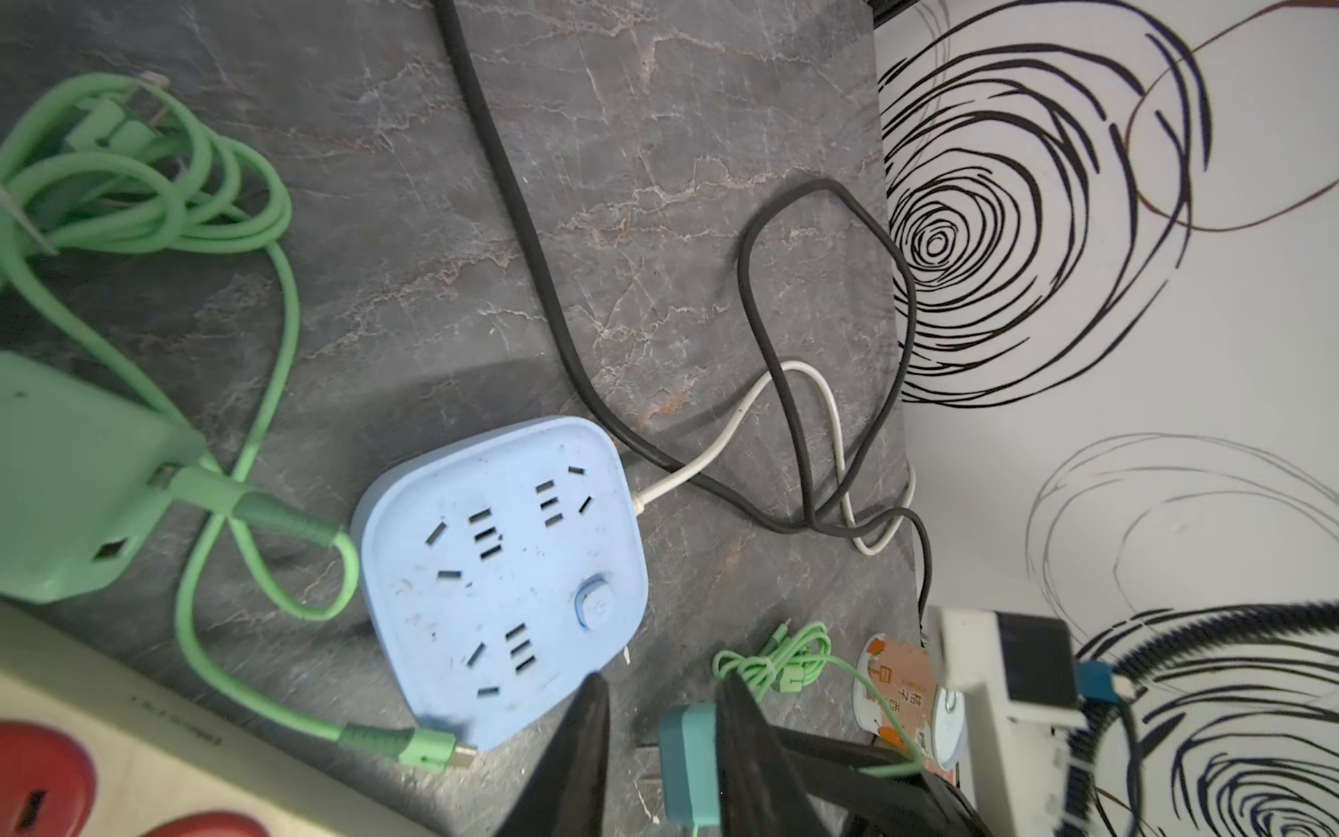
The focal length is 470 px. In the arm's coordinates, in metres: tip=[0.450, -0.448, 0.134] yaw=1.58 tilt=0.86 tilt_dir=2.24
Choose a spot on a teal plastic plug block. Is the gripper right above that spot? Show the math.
Teal plastic plug block: pixel (690, 725)
Going straight down, the gripper lands at: (491, 585)
Gap right in the picture: about 0.091 m
Gap up in the picture: about -0.079 m
Picture right, in the arm's axes = (cos(yaw), sin(yaw)) = (cos(1.58), sin(1.58)) = (-0.009, 1.000)
Picture up, in the arm's axes = (-sin(yaw), cos(yaw)) = (-1.000, -0.009)
Move = gap right * picture right + gap up * picture up = 0.091 * (-0.009, 1.000) + (-0.079) * (-1.000, -0.009) = (0.078, 0.092) m
Target = tip + move = (0.450, -0.448) + (0.078, 0.092) = (0.528, -0.356) m
Distance to move = sqrt(0.078^2 + 0.092^2) = 0.121 m
Lined up (within 0.02 m)? 0.121 >= 0.02, so no
